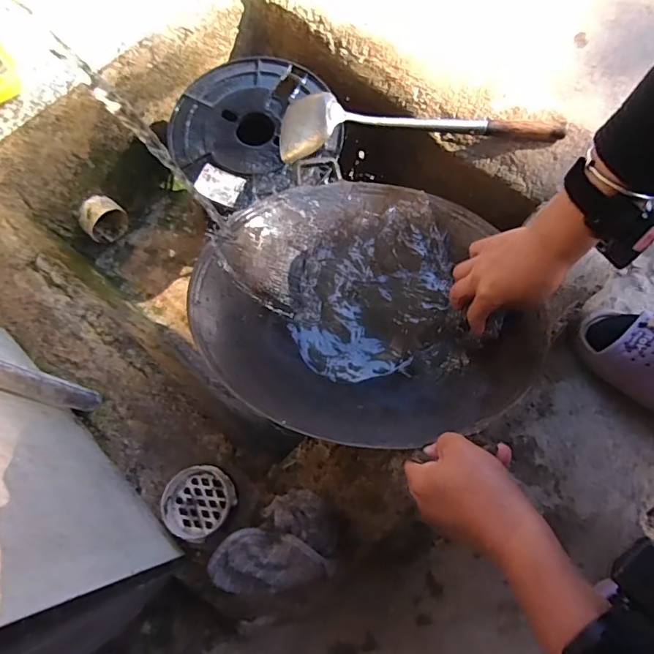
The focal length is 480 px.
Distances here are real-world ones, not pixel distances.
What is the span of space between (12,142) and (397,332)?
0.61 metres

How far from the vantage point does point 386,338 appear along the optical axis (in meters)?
0.57

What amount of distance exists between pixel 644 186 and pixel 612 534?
0.42 m

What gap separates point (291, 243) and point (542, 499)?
1.458 feet

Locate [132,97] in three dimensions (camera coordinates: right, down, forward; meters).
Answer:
(-0.314, -0.369, 0.767)

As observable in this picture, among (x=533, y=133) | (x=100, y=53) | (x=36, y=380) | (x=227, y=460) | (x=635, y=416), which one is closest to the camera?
(x=36, y=380)

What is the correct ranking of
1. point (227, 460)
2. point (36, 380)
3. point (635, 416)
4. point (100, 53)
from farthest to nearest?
point (100, 53) > point (635, 416) > point (227, 460) > point (36, 380)

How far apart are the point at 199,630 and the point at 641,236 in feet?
1.99

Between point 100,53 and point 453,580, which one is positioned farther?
point 100,53

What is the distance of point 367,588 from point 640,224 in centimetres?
46.8

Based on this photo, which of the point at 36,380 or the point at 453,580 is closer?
the point at 36,380

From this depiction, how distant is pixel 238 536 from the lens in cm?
48.1

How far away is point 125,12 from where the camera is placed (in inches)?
29.99

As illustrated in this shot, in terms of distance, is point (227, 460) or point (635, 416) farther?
point (635, 416)

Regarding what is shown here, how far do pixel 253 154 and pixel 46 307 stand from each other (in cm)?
35.6

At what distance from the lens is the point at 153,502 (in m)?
0.53

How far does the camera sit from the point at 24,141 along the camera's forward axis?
690 millimetres

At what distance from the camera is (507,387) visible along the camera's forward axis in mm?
450

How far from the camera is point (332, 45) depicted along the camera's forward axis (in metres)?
0.76

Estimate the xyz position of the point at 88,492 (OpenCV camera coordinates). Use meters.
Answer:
(-0.213, 0.148, 0.426)

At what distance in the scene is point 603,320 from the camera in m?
0.63

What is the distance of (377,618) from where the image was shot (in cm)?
54.1

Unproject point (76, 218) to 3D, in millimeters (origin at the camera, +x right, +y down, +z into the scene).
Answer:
(-425, -184, 809)
